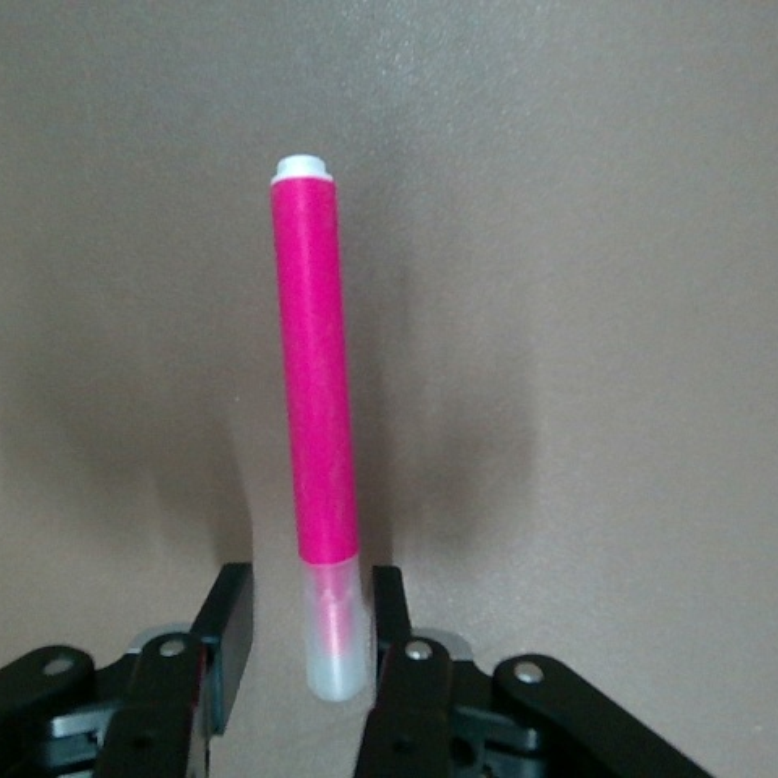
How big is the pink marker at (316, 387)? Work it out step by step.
Physical span: about 13.3 cm
Edges: (300, 155), (339, 698)
Span in the image = sqrt((339 - 300)^2 + (698 - 155)^2) = 544 px
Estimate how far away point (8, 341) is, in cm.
16.1
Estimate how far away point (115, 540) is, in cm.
16.5
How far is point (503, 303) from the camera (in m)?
0.16
